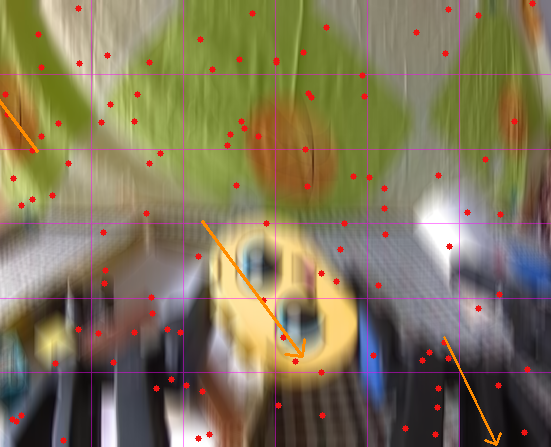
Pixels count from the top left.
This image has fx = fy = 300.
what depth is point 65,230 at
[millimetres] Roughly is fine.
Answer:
413
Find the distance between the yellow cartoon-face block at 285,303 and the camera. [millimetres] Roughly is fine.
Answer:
95
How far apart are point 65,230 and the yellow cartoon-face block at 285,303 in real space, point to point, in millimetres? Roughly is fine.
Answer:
484
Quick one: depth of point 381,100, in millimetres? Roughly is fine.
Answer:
444
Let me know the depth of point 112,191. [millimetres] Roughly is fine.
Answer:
446
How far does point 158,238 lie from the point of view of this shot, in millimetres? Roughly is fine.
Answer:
351
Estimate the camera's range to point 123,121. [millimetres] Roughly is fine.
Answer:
402
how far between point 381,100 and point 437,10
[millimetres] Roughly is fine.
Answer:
254
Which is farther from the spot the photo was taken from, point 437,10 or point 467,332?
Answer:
point 437,10
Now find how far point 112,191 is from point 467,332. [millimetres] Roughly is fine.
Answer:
548
